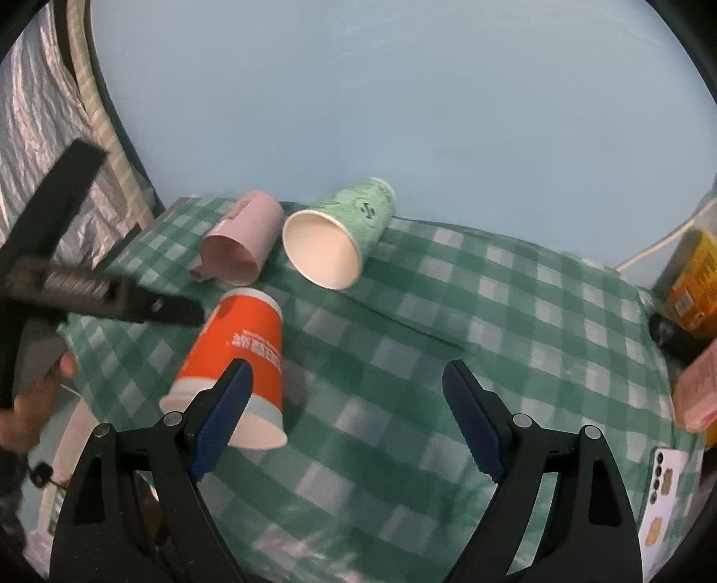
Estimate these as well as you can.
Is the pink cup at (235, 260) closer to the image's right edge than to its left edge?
No.

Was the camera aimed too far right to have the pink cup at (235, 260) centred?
Yes.

